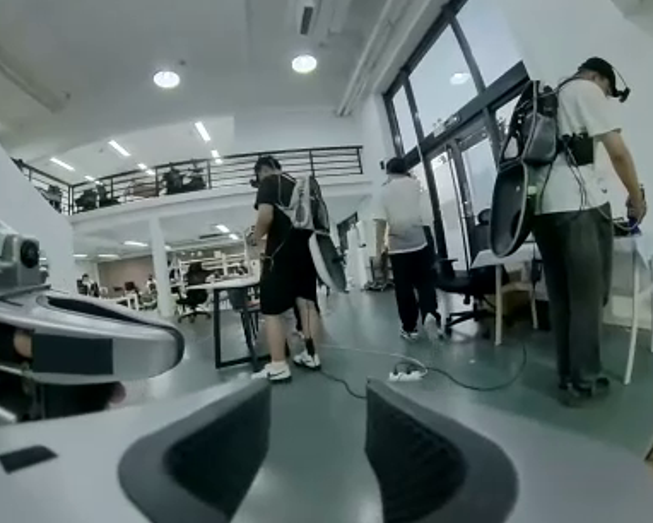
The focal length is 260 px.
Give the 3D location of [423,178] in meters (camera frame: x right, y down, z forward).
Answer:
(1.980, -1.685, 4.994)

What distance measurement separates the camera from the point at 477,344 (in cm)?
197.7

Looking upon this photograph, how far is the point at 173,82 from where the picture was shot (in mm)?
4431

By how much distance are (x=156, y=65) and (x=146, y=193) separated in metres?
3.226

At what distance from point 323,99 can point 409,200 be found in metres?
5.715

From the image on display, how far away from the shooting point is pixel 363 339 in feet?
8.685

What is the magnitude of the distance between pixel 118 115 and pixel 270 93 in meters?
4.287

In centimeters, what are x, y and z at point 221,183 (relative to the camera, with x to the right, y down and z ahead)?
(-267.9, -198.7, 615.7)

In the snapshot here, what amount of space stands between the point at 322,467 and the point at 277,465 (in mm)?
205

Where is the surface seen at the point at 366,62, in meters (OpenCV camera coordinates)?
(0.900, -4.292, 4.737)

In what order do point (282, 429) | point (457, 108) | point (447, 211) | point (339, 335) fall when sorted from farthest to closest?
1. point (447, 211)
2. point (457, 108)
3. point (339, 335)
4. point (282, 429)

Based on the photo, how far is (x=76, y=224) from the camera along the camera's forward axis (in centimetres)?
514.8

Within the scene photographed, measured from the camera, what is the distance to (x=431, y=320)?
2.322 metres

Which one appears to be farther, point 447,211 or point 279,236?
point 447,211

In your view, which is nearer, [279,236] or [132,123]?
[279,236]

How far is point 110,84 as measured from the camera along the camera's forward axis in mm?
4386

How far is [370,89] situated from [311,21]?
7.271ft

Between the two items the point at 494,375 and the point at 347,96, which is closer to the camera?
the point at 494,375

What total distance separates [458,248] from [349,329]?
2.569 m

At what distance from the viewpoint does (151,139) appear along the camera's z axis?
21.146 feet

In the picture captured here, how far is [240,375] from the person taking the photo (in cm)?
204.0

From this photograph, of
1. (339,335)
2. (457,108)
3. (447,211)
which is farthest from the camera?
(447,211)

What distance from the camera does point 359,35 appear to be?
4.598 meters
